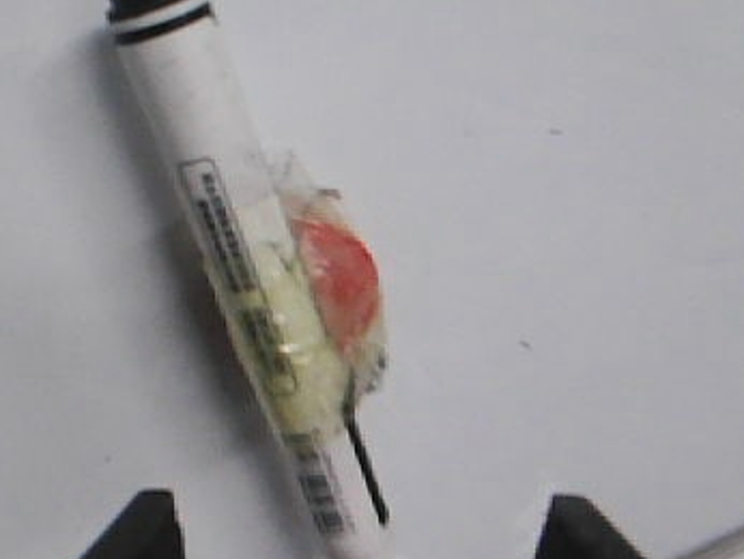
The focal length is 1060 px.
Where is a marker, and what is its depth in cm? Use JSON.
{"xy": [173, 52], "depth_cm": 16.0}
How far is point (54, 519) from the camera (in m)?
0.197
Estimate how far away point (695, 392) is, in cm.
25.2
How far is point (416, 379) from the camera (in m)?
0.220
